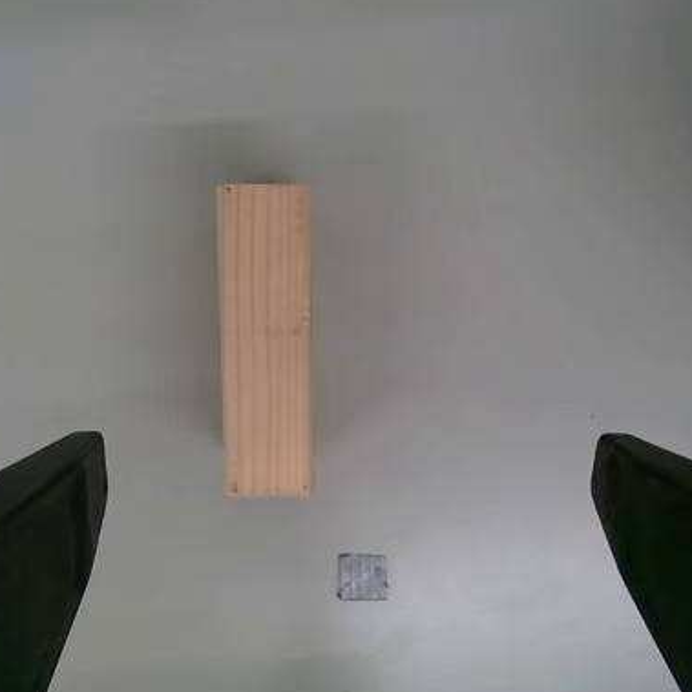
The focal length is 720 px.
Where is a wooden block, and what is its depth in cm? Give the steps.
Pixel: (263, 220)
Edges: (263, 184), (267, 495)
Apparent size = sqrt((267 - 263)**2 + (495 - 184)**2) = 311 px
True size ~ 12.2 cm
Distance from the camera = focal length * true size / apparent size = 720 * 12.2 / 311 = 28.2 cm
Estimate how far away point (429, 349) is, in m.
0.346
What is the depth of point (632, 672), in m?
0.362
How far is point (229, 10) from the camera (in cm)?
33.0
